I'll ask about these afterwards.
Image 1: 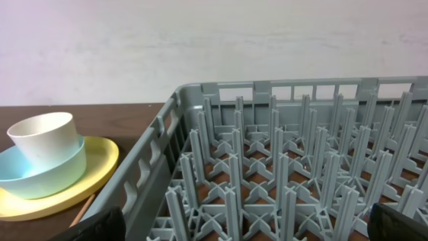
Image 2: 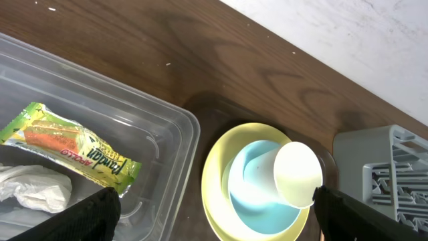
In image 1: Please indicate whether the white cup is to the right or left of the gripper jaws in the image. left
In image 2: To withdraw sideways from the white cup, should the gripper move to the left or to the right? left
